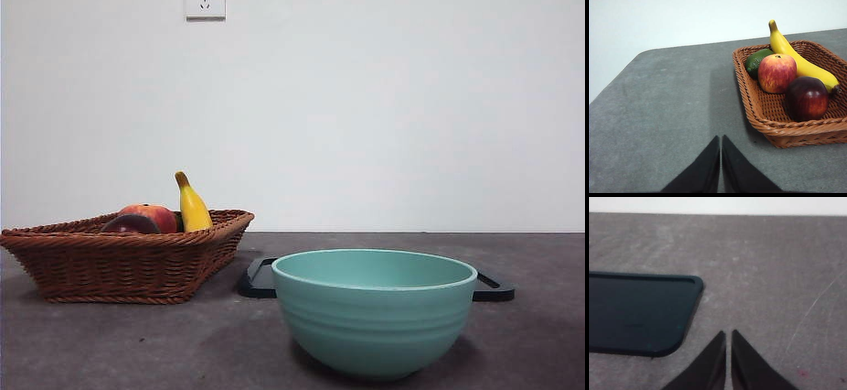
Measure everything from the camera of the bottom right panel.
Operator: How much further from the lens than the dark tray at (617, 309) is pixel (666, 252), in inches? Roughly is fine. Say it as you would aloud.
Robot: Six inches.
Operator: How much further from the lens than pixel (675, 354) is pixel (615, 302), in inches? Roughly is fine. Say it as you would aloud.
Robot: Three inches.
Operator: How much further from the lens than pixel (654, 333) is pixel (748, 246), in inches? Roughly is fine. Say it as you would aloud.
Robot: Eight inches.
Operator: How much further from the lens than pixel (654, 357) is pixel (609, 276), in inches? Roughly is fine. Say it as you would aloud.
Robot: Six inches.
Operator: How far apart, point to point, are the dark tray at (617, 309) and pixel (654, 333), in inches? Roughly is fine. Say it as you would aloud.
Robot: Three inches.
